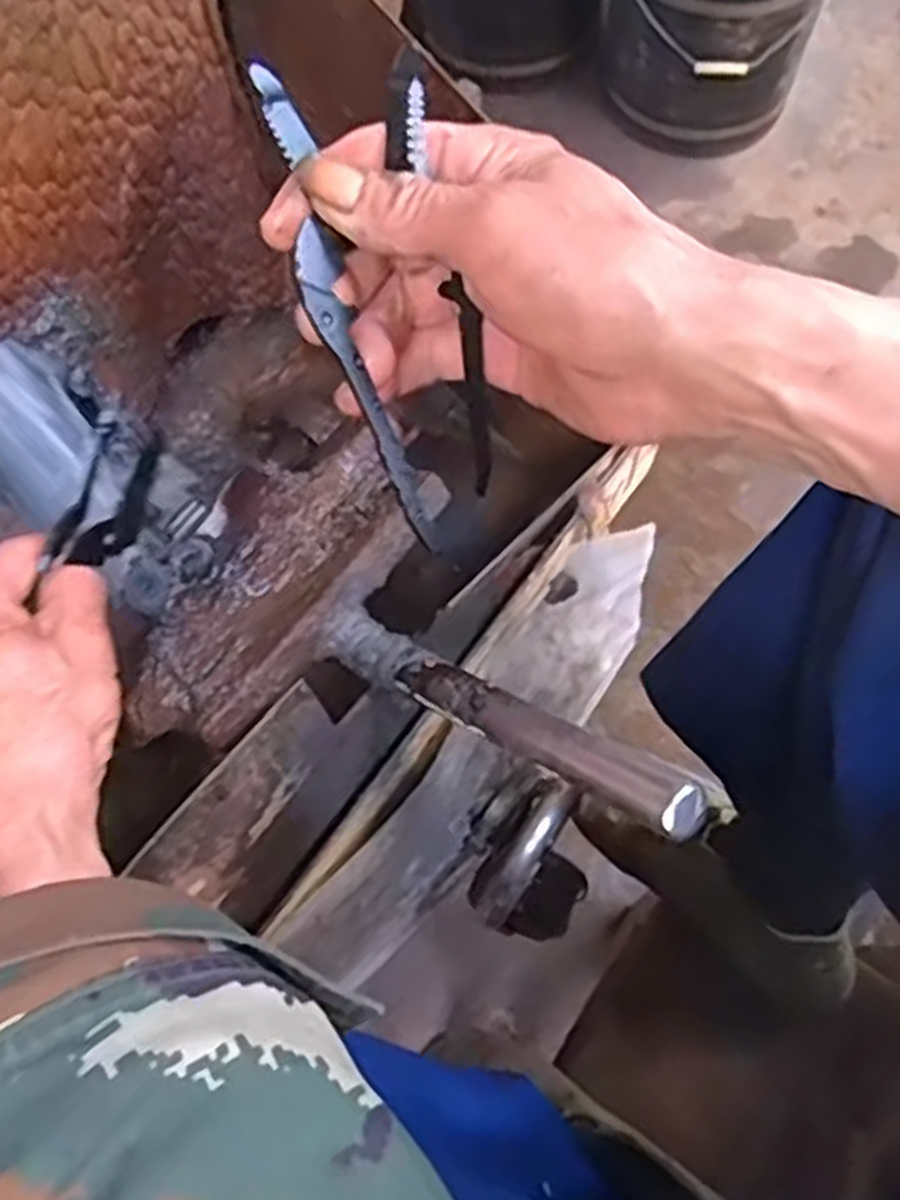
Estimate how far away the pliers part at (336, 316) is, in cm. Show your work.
Endpoints: (267, 67), (419, 539)
Actual size ≈ 15.5 cm
Size in pixels = √((419 - 267)² + (539 - 67)²) = 496 px
Focal length ≈ 950 px
Depth = focal length × actual size / size in pixels = 950 × 15.5 / 496 = 29.7 cm
